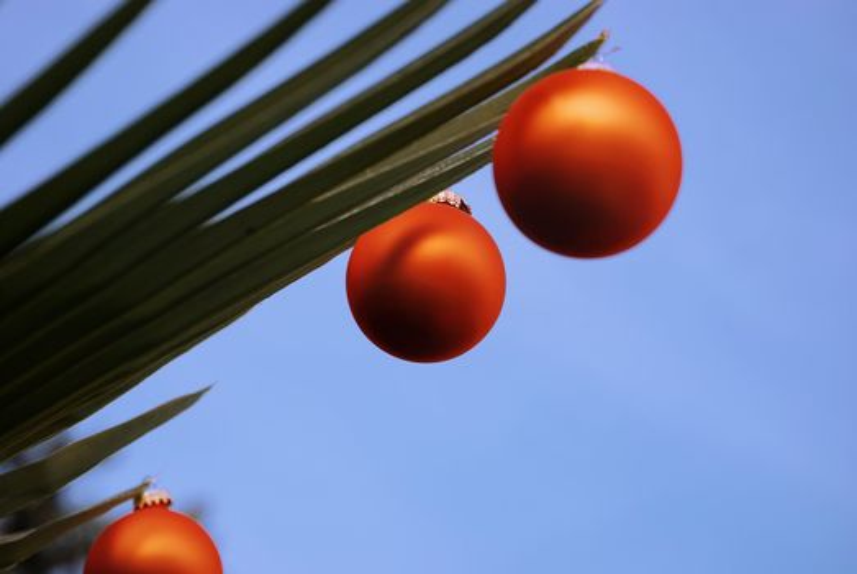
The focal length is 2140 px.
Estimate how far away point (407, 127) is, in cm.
68.1
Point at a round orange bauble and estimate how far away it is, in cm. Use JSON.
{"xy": [587, 163], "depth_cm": 66.5}
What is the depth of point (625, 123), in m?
0.67
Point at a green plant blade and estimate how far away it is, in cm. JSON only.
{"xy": [366, 182], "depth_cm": 69.7}
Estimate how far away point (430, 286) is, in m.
0.75
